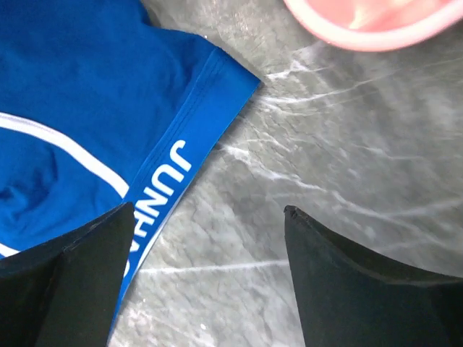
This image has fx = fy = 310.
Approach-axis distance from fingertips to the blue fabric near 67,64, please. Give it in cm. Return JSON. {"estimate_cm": 9.3}
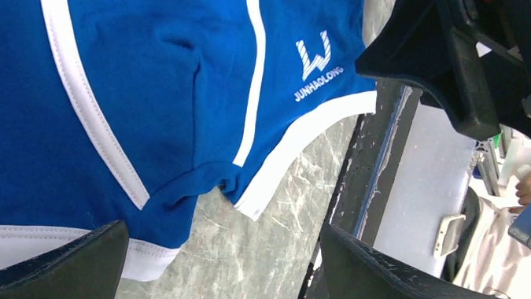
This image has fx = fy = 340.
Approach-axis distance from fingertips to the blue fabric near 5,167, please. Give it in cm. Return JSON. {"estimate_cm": 0.8}
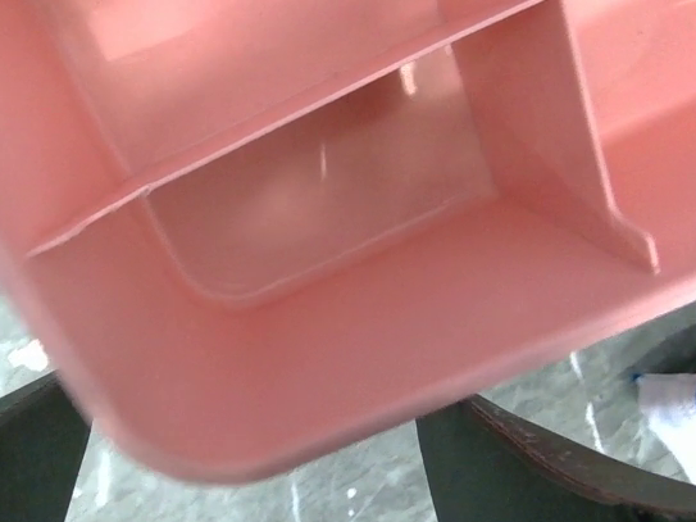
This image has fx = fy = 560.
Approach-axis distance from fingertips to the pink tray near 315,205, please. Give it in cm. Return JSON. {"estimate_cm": 6.0}
